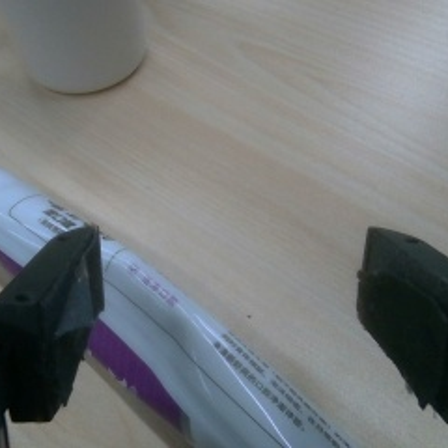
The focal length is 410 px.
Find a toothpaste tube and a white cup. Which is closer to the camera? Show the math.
Toothpaste tube: at (163, 316), depth ≈ 11.9 cm
White cup: at (73, 43), depth ≈ 19.4 cm
Depths: 11.9 < 19.4
Closer to the camera: toothpaste tube
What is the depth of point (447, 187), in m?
0.18
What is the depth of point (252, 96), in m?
0.21
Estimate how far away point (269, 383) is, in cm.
10.6
